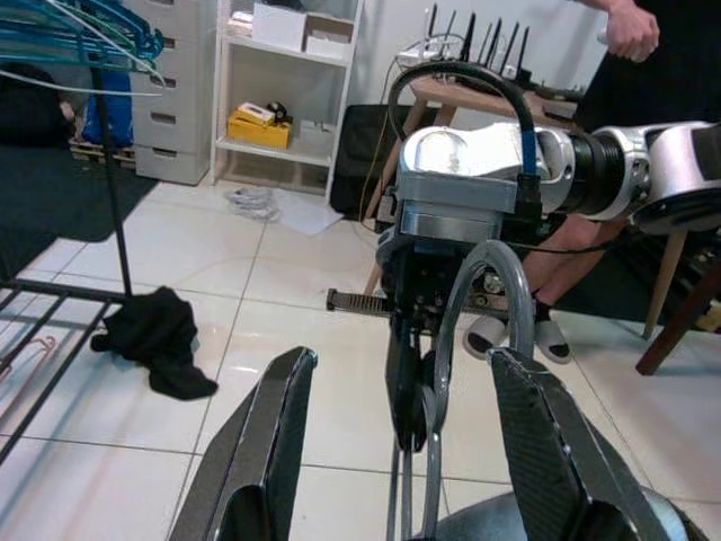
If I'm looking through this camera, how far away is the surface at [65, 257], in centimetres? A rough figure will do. approximately 139 cm
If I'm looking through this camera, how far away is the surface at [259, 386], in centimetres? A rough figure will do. approximately 9 cm
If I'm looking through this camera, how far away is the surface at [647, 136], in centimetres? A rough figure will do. approximately 33 cm
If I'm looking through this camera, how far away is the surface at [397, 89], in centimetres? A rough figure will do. approximately 28 cm
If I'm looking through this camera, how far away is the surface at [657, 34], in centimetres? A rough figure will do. approximately 90 cm
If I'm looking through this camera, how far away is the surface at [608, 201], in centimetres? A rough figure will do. approximately 33 cm
